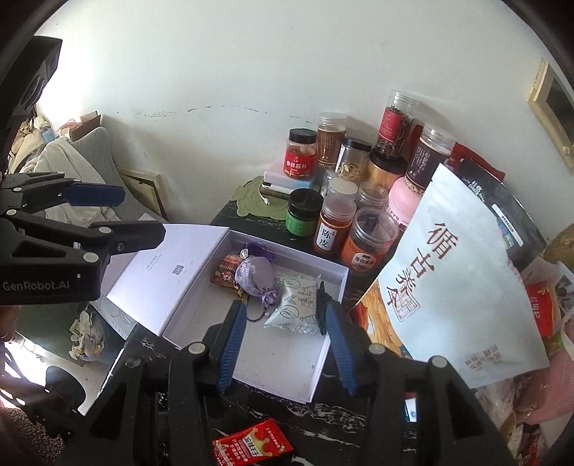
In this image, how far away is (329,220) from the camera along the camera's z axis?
0.375 metres

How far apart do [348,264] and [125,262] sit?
1.594ft

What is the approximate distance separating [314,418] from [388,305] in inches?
8.03

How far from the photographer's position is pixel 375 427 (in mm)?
40

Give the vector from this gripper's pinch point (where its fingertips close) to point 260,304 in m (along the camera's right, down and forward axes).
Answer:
(-0.045, 0.060, 0.239)

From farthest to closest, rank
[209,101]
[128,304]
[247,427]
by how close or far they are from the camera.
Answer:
[209,101], [128,304], [247,427]

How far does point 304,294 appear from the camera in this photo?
338 millimetres

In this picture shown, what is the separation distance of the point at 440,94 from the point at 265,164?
0.469 metres

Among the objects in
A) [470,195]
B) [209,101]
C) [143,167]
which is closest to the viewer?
[470,195]

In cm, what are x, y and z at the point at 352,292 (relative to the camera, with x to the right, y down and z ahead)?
(12.6, 8.5, 39.7)

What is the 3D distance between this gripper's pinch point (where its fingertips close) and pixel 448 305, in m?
0.153

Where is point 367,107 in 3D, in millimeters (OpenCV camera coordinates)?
(171, -296, 373)

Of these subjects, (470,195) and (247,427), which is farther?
(247,427)

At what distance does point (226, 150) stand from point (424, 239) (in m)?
0.557

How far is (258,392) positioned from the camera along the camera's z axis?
27.9cm

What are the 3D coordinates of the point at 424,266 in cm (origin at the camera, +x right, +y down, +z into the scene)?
(13.1, 1.7, 17.9)

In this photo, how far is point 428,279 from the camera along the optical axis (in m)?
0.177

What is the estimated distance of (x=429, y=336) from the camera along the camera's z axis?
0.179m

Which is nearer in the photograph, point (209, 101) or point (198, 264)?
point (198, 264)

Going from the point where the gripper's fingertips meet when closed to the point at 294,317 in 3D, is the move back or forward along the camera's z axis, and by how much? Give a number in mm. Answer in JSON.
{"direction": "forward", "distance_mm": 188}

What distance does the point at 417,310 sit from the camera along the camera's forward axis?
193mm

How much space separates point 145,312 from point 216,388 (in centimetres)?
31.3

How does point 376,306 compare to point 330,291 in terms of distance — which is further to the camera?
point 330,291

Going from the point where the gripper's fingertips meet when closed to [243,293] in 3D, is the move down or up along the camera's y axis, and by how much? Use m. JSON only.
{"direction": "down", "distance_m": 0.037}

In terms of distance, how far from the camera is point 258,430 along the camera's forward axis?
225 mm

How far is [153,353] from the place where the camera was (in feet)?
0.976

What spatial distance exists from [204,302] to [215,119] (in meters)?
0.463
